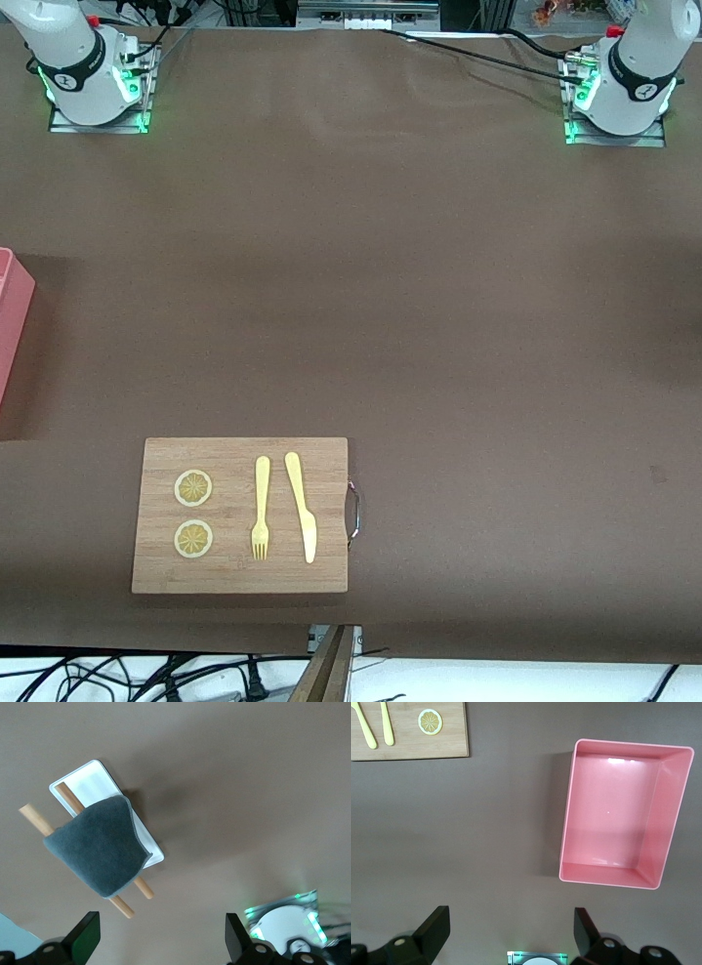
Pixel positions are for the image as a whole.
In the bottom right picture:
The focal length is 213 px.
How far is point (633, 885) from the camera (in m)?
0.51
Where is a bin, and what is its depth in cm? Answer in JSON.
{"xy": [624, 815], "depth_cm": 56.5}
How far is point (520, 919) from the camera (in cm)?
66.1
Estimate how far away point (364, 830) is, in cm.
61.7
